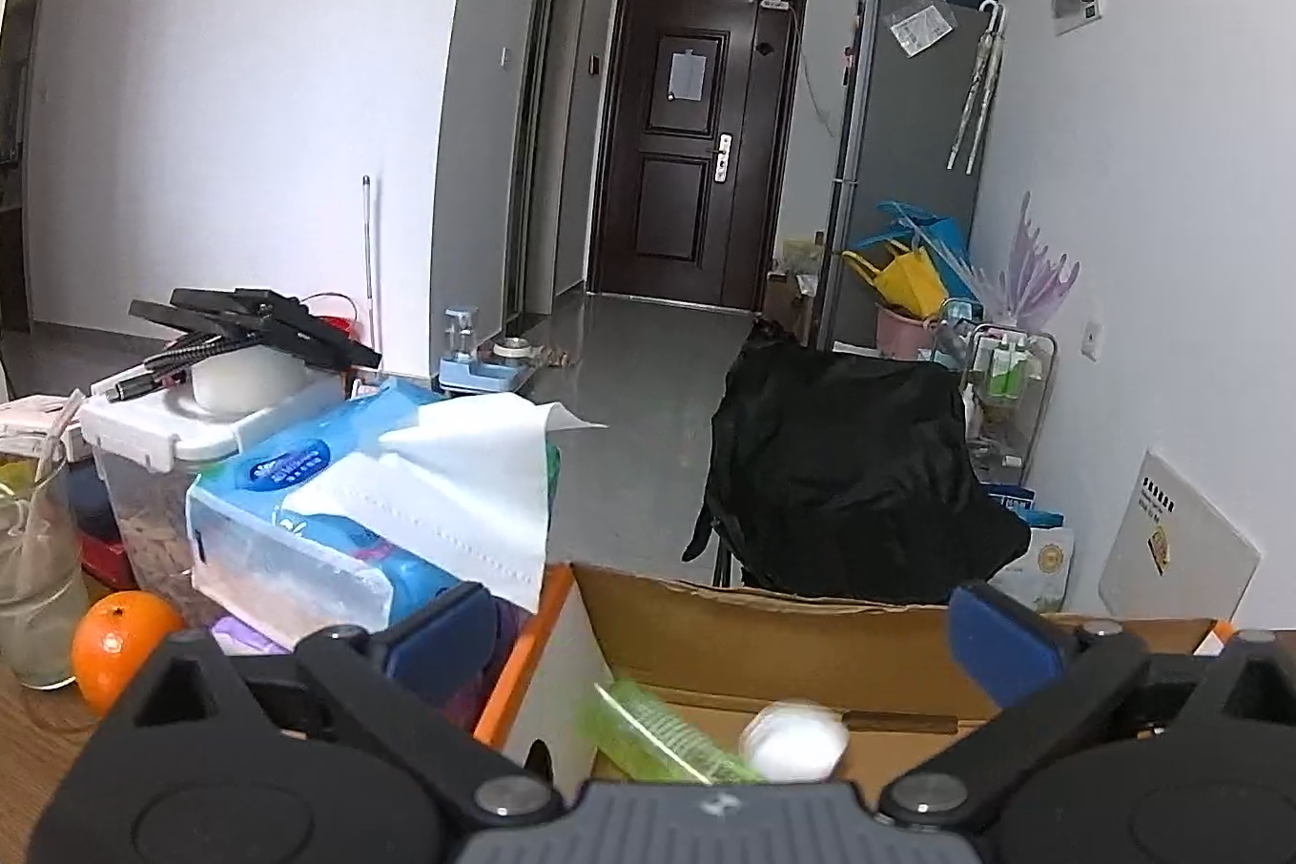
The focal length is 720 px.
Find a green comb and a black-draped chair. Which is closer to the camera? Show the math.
Green comb: pixel (661, 730), depth ≈ 27.1 cm
Black-draped chair: pixel (852, 483), depth ≈ 138.0 cm
Compare the depths: 27.1 < 138.0
Closer to the camera: green comb
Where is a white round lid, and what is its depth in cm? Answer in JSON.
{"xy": [793, 740], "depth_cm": 27.8}
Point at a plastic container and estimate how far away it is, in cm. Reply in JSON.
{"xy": [174, 483], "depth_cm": 24.1}
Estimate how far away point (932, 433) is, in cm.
137.1
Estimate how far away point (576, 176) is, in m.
4.082
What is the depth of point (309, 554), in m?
0.200
